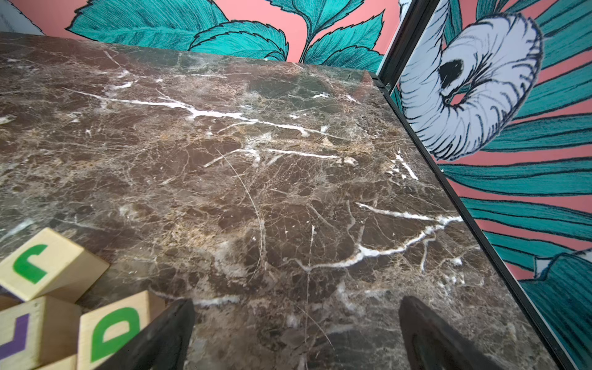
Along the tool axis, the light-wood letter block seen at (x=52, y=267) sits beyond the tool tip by 0.02 m.
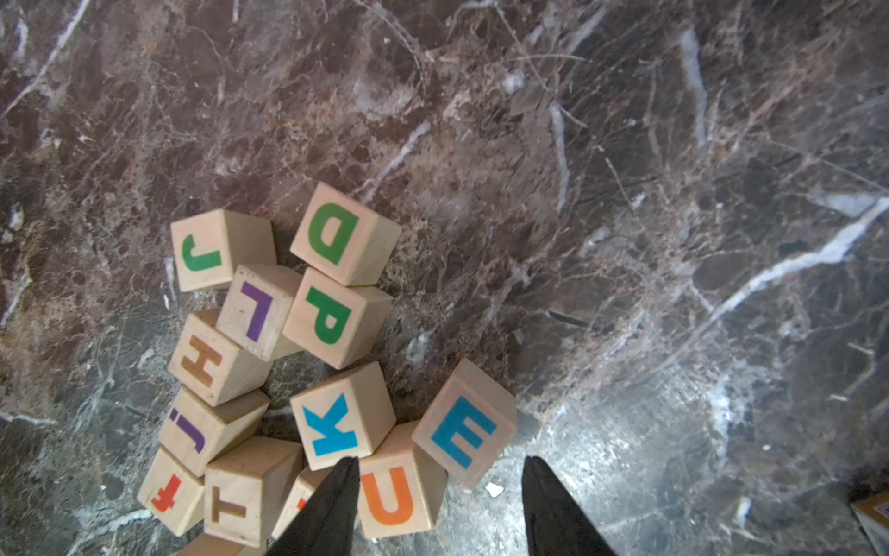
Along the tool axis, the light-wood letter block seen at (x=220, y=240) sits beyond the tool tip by 0.07 m.
